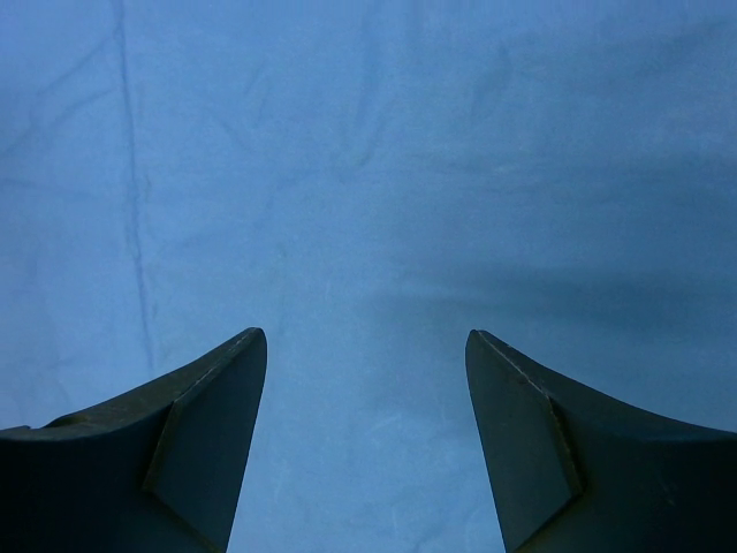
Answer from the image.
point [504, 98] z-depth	0.194 metres
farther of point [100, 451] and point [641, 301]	Point [641, 301]
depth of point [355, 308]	0.237 metres
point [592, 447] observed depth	0.064 metres
